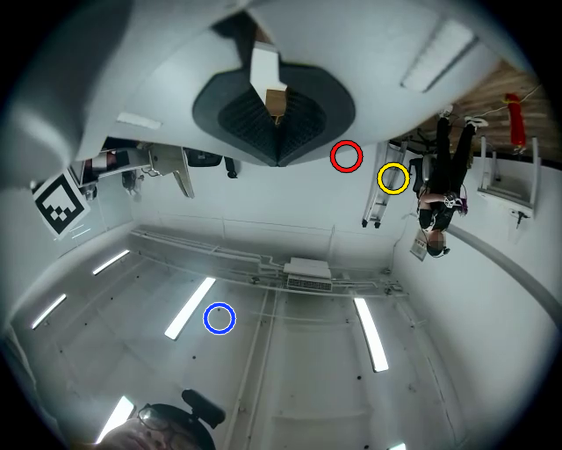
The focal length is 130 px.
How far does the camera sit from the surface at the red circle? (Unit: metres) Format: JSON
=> {"result_m": 2.02}
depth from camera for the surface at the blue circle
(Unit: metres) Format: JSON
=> {"result_m": 1.82}
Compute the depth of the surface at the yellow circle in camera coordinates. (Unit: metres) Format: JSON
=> {"result_m": 1.89}
